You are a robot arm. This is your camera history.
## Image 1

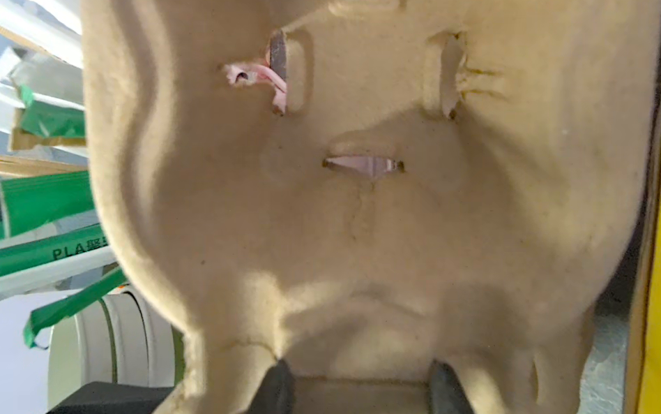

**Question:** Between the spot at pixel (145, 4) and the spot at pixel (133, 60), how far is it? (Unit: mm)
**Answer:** A string stretched from the spot at pixel (133, 60) to the spot at pixel (145, 4) would measure 9 mm.

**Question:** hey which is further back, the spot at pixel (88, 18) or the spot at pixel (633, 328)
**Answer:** Of the spot at pixel (88, 18) and the spot at pixel (633, 328), the one with the larger depth is the spot at pixel (633, 328).

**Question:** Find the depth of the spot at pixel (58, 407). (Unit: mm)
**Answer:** In camera coordinates, the spot at pixel (58, 407) has a depth of 217 mm.

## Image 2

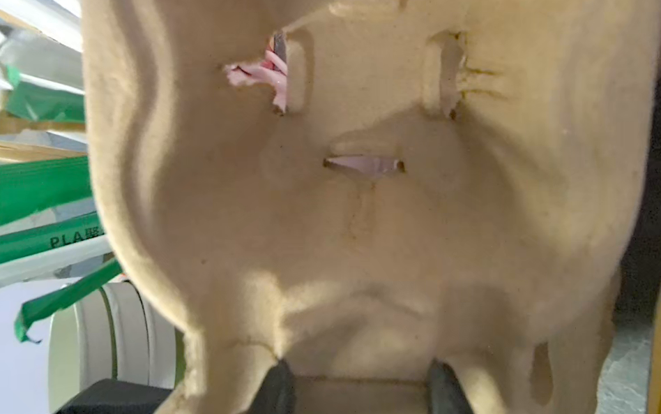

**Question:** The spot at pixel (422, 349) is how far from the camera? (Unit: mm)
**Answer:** From where the picture was taken, the spot at pixel (422, 349) is about 93 mm away.

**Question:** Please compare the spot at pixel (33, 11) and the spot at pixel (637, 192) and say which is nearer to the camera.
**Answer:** In this photo, of the spot at pixel (33, 11) and the spot at pixel (637, 192), the one closer to the camera is the spot at pixel (637, 192).

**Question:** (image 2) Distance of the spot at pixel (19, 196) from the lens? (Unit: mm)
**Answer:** Looking through the camera, the spot at pixel (19, 196) is about 130 mm away.

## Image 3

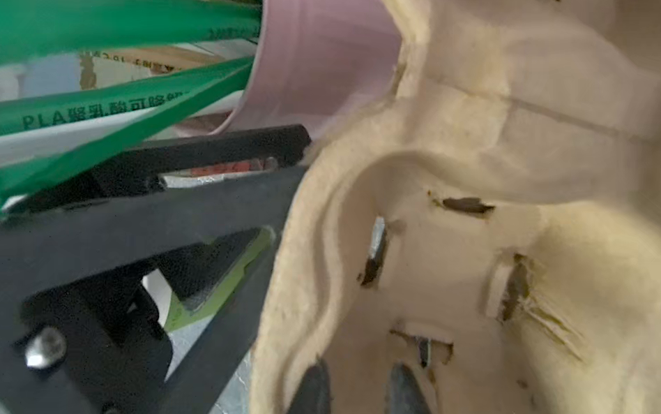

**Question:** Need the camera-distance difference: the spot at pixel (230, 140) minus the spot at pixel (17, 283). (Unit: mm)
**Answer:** The extra depth of the spot at pixel (230, 140) over the spot at pixel (17, 283) is 67 mm.

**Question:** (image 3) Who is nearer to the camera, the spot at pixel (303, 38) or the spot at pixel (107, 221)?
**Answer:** For the spot at pixel (303, 38) versus the spot at pixel (107, 221), closer to the camera is the spot at pixel (107, 221).

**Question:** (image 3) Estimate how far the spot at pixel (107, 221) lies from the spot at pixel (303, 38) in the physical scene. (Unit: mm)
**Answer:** A string stretched from the spot at pixel (303, 38) to the spot at pixel (107, 221) would measure 94 mm.

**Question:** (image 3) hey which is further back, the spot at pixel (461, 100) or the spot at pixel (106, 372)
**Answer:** Comparing the spot at pixel (106, 372) and the spot at pixel (461, 100), the more distant object is the spot at pixel (106, 372).

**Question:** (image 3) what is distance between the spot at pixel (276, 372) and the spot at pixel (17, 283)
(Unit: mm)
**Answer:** A straight line from the spot at pixel (276, 372) to the spot at pixel (17, 283) would be 52 mm long.

